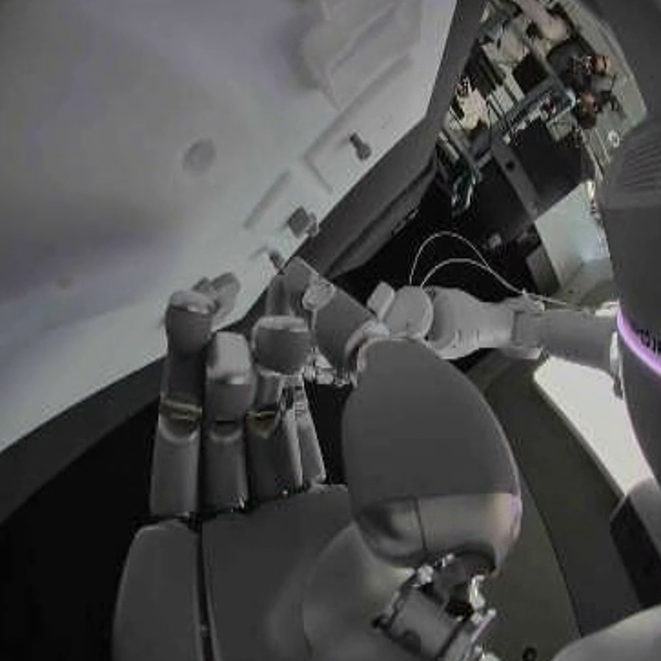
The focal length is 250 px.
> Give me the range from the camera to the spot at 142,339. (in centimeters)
17.6 cm
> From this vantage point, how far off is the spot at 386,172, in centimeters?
41.3 cm
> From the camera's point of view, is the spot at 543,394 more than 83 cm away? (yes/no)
yes
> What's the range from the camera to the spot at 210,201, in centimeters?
12.7 cm
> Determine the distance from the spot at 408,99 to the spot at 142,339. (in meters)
0.313 m
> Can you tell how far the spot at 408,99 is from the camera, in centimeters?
20.5 cm
